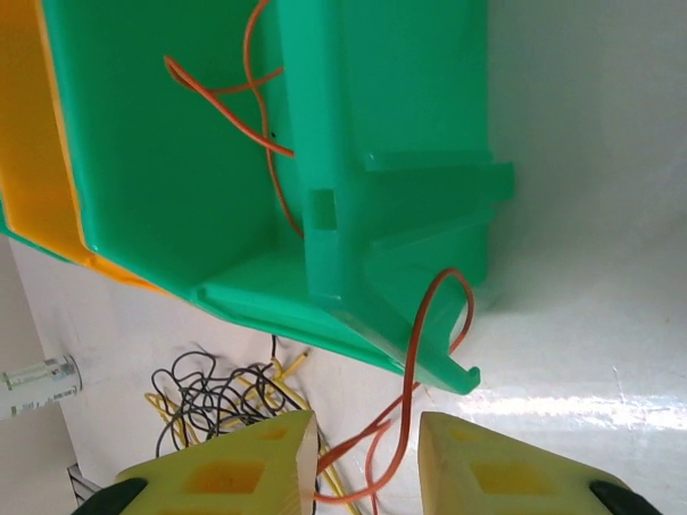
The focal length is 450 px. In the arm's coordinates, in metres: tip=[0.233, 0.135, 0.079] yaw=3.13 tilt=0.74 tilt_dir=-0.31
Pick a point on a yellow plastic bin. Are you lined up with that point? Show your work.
Yellow plastic bin: pixel (36, 187)
Spot straight below the gripper: (446, 379)
Gap right in the image ≈ -0.231 m
Gap up in the image ≈ 0.039 m
Image right, in the arm's axes = (cos(yaw), sin(yaw)) = (cos(3.13), sin(3.13)) = (-1.000, 0.012)
Image up, in the arm's axes = (-sin(yaw), cos(yaw)) = (-0.012, -1.000)
Move = gap right × image right + gap up × image up = -0.231 × (-1.000, 0.012) + 0.039 × (-0.012, -1.000) = (0.231, -0.042) m
Target = tip + move = (0.233, 0.135) + (0.231, -0.042) = (0.464, 0.093) m
Length of the move = √(0.231² + (-0.042)²) = 0.235 m
Lined up (within 0.02 m)? 0.235 ≥ 0.02, so no
